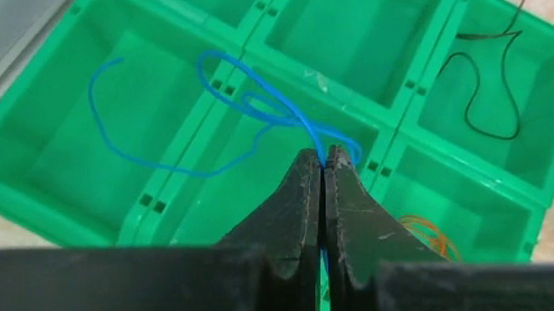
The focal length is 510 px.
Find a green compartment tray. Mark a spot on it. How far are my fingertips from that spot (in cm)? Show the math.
Where the fingertips would meet: pixel (325, 162), depth ≈ 14.9 cm
Green compartment tray: pixel (46, 170), depth ≈ 38.9 cm
Forward = object depth - fingertip depth = 38.9 - 14.9 = 24.0 cm
Right of the fingertips ≈ -21.4 cm
Down from the fingertips ≈ 3.8 cm
Distance = √(forward² + right² + down²) = √(24.0² + (-21.4)² + 3.8²) = 32.4 cm
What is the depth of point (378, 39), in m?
0.46
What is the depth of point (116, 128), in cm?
40.6
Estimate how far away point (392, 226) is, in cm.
8.8
